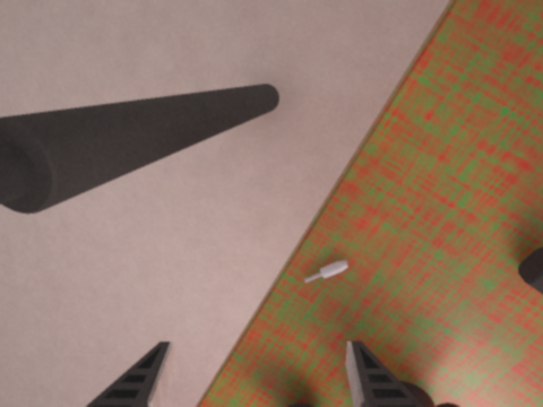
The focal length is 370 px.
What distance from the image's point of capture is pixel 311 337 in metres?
0.348

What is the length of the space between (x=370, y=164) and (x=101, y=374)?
6.518ft

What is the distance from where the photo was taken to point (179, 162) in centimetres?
133.9

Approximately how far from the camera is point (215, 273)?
4.805 ft

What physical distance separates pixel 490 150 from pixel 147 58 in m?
1.217

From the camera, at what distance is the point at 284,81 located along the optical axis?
1.159m

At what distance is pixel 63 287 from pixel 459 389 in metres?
1.758

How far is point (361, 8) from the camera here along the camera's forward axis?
1.042 meters

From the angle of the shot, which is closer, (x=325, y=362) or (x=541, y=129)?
(x=541, y=129)

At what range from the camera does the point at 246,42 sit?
114.7cm

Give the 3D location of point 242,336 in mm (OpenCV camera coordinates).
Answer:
(-29, 133, 369)

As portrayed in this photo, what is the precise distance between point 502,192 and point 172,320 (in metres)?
1.547

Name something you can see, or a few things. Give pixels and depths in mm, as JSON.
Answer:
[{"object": "plug", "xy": [329, 270], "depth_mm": 310}]

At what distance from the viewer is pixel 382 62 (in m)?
1.075

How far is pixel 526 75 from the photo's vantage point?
0.239 m

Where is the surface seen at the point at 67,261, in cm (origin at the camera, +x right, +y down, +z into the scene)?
(-88.5, 25.3, 162.6)
